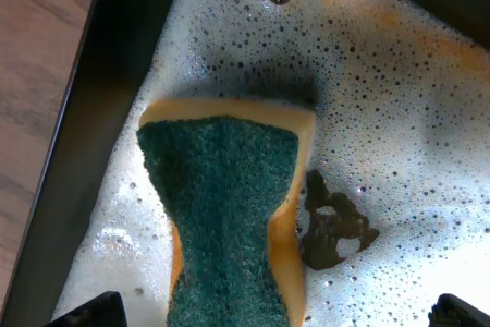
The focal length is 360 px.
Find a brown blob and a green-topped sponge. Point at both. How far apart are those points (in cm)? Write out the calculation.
Brown blob: at (332, 232), depth ≈ 14.5 cm
Green-topped sponge: at (227, 235), depth ≈ 11.4 cm
Difference in the image plane ≈ 3.9 cm
Depth difference = 14.5 - 11.4 = 3.1 cm
Distance = √(difference in the image plane² + depth difference²) = √(3.9² + 3.1²) = 5.0 cm
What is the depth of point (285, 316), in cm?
12.4
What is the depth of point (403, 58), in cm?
12.1
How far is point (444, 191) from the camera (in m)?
0.137
